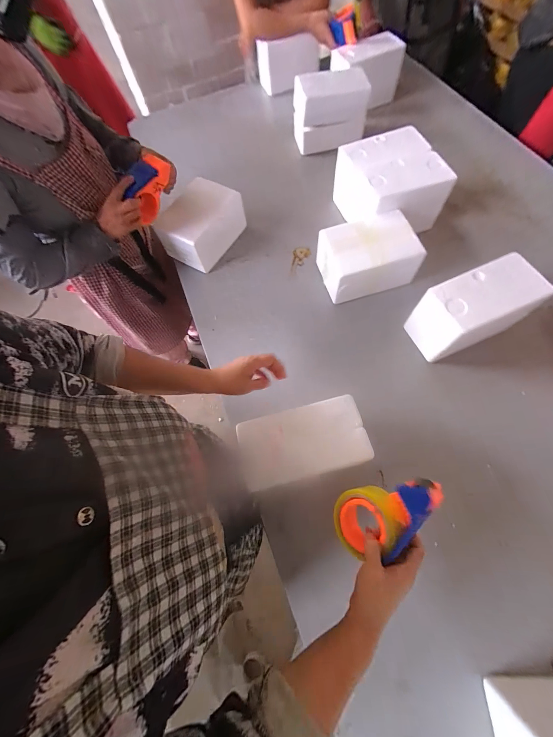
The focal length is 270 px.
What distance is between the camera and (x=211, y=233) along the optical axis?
78.0 cm

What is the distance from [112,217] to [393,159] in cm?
73.5

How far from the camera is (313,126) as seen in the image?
3.111 feet

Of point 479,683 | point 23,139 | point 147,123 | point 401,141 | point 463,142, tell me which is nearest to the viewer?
point 479,683

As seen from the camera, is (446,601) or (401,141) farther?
(401,141)

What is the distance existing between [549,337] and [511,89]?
1.306m

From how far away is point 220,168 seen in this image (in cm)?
123.5

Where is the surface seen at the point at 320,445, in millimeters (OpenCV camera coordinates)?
(79, 139, 490)

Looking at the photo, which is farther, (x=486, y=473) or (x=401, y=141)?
(x=401, y=141)

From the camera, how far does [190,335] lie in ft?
5.098

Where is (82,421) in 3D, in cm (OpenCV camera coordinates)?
(-16.7, 4.6, 23.5)

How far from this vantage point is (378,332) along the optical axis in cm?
70.9

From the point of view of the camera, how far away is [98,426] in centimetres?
24.7

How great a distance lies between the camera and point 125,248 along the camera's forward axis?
799 millimetres

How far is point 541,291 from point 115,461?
769 mm

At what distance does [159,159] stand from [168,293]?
42.4cm

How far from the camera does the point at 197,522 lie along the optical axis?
10.74 inches

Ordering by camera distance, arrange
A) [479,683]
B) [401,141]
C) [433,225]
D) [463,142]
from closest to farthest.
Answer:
1. [479,683]
2. [401,141]
3. [433,225]
4. [463,142]

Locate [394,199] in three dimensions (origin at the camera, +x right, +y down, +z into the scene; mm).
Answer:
(295, -420, 679)

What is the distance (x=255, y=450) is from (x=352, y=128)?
114.8cm

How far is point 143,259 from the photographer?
896 mm

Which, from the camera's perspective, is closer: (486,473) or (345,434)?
(345,434)

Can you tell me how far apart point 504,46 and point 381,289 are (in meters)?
2.337
